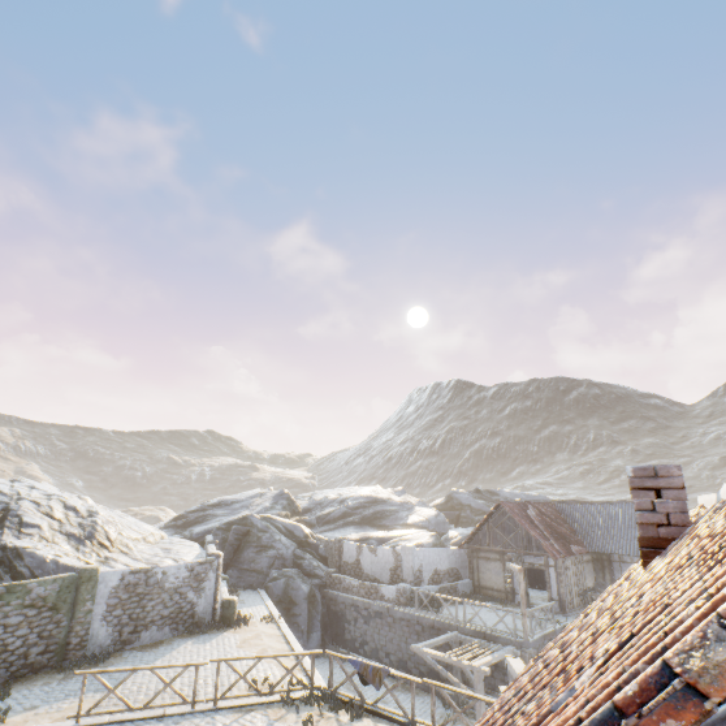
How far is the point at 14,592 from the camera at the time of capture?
43.3 ft

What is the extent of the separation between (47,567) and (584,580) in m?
28.2

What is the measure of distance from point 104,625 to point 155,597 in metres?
2.07

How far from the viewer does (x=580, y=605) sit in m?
24.1

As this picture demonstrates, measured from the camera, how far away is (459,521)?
44.9 m

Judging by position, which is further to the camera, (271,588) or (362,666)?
(271,588)

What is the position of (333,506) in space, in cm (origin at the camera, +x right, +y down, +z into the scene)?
(-299, 1459, 4063)

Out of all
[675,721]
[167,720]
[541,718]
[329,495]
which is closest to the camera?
[675,721]

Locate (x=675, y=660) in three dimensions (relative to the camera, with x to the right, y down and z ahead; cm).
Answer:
(96, 92, 128)

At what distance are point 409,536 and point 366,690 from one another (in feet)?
42.9

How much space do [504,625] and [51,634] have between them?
19.5m

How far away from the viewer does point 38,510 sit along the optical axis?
21.7 metres

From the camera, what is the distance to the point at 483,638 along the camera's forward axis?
19338 millimetres

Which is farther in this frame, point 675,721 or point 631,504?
point 631,504

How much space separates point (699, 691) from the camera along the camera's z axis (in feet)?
3.98

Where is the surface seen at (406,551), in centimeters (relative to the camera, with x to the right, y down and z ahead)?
(260, 1161, 2491)

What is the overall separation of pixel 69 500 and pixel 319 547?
16769mm

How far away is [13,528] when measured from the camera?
62.9ft

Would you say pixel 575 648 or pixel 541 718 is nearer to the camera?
pixel 541 718

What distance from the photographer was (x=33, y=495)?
23.9 metres

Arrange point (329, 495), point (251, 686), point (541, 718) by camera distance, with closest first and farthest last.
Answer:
point (541, 718), point (251, 686), point (329, 495)

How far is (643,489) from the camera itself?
5.04 m

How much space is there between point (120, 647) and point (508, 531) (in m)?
21.0
